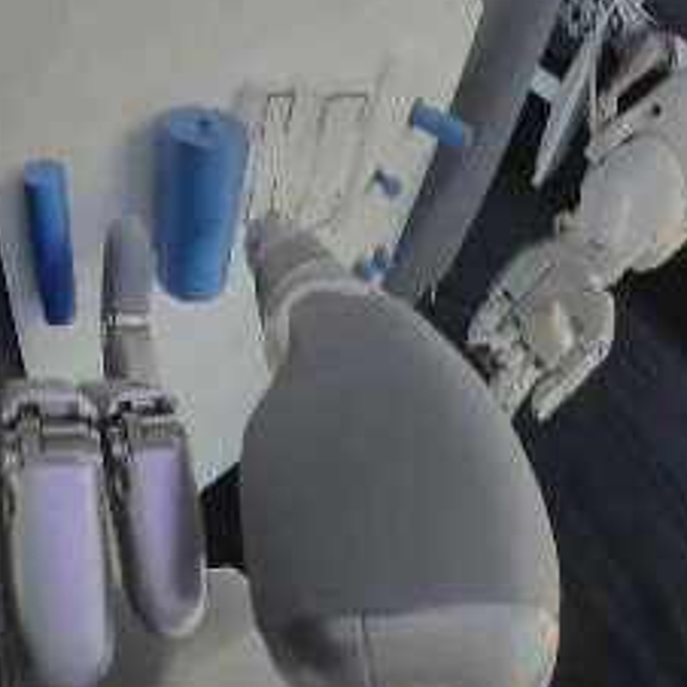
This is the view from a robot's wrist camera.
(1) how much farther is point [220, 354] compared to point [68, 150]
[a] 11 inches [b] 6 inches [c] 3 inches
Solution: [b]
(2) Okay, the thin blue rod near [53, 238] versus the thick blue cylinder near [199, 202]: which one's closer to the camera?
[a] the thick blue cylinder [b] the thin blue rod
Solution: [b]
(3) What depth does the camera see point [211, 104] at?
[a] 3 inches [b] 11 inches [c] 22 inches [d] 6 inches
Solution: [d]
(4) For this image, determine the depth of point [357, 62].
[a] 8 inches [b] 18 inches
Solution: [a]
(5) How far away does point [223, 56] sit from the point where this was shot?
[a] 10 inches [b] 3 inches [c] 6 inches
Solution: [c]
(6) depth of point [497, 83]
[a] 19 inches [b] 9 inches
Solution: [a]
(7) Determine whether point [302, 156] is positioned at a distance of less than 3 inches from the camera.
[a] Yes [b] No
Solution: [b]
